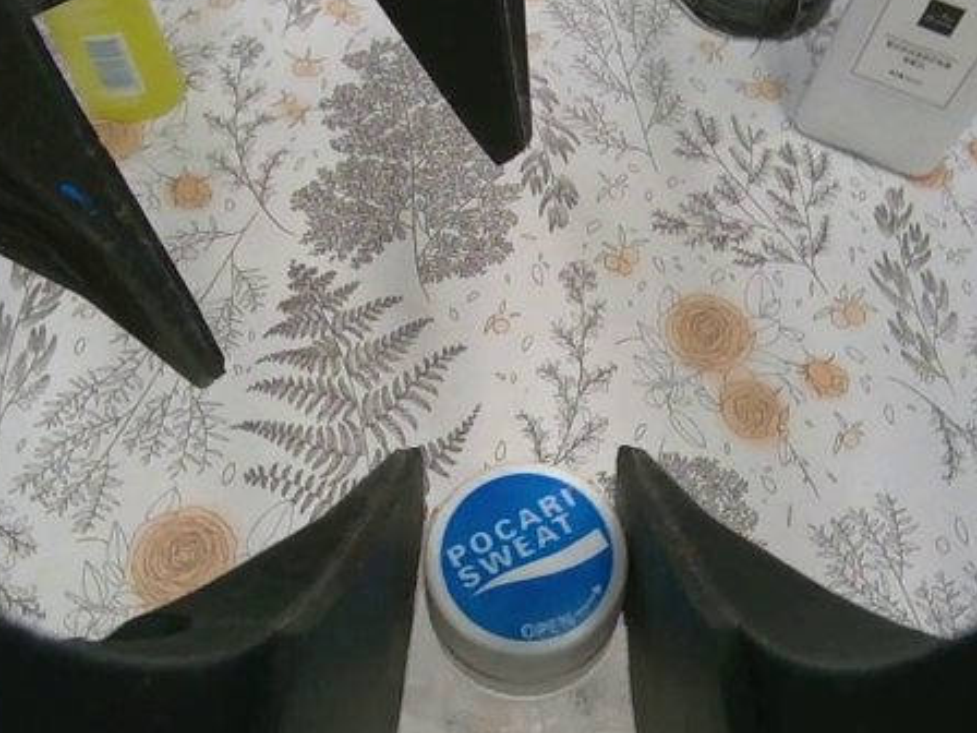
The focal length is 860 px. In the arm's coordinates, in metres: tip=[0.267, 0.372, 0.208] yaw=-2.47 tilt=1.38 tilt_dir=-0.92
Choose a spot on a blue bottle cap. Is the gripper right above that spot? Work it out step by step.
Blue bottle cap: at (528, 546)
Where the gripper would land: (482, 661)
Offset right in the image: about 0.000 m
Offset up in the image: about -0.021 m, after correcting for the viewing angle (in raw pixels, the point is above the landing spot)
Image right, in the arm's axes = (cos(yaw), sin(yaw)) = (cos(-2.47), sin(-2.47)) = (-0.783, -0.622)
Image up, in the arm's axes = (-sin(yaw), cos(yaw)) = (0.622, -0.783)
Move = offset right * image right + offset up * image up = 0.000 * (-0.783, -0.622) + (-0.021) * (0.622, -0.783) = (-0.013, 0.016) m
Goal = tip + move = (0.267, 0.372) + (-0.013, 0.016) = (0.254, 0.388) m
Distance to move = sqrt((-0.013)^2 + 0.016^2) = 0.021 m
Lined up (within 0.02 m)? 0.021 >= 0.02, so no
